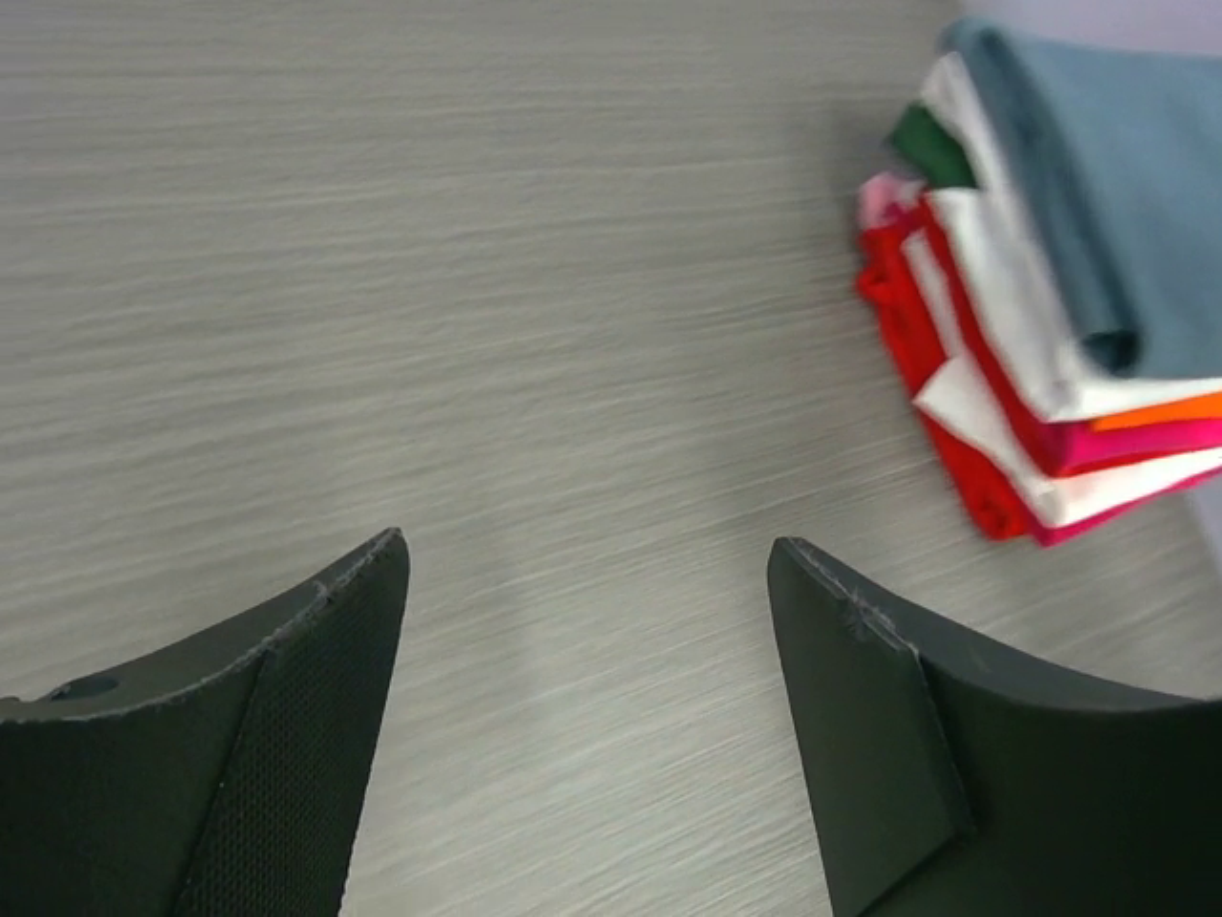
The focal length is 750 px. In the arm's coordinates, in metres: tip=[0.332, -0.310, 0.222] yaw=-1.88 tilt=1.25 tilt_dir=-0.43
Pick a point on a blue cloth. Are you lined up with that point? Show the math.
Blue cloth: pixel (1110, 134)
Spot straight below the gripper: (450, 657)
Offset right in the picture ≈ 0.286 m
Offset up in the picture ≈ 0.244 m
Picture right, in the arm's axes = (cos(yaw), sin(yaw)) = (cos(-1.88), sin(-1.88)) = (-0.304, -0.953)
Picture up, in the arm's axes = (-sin(yaw), cos(yaw)) = (0.953, -0.304)
Move = offset right × picture right + offset up × picture up = 0.286 × (-0.304, -0.953) + 0.244 × (0.953, -0.304) = (0.146, -0.347) m
Goal = tip + move = (0.332, -0.310) + (0.146, -0.347) = (0.478, -0.657) m
Distance to move = √(0.146² + (-0.347)²) = 0.376 m
Lined up (within 0.02 m)? 0.376 ≥ 0.02, so no
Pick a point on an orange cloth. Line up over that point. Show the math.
Orange cloth: pixel (1138, 415)
Spot straight below the gripper: (450, 657)
Offset right in the picture ≈ 0.324 m
Offset up in the picture ≈ 0.116 m
Picture right, in the arm's axes = (cos(yaw), sin(yaw)) = (cos(-1.88), sin(-1.88)) = (-0.304, -0.953)
Picture up, in the arm's axes = (-sin(yaw), cos(yaw)) = (0.953, -0.304)
Move = offset right × picture right + offset up × picture up = 0.324 × (-0.304, -0.953) + 0.116 × (0.953, -0.304) = (0.012, -0.344) m
Goal = tip + move = (0.332, -0.310) + (0.012, -0.344) = (0.344, -0.654) m
Distance to move = √(0.012² + (-0.344)²) = 0.344 m
Lined up before moving (within 0.02 m)? 0.344 ≥ 0.02, so no
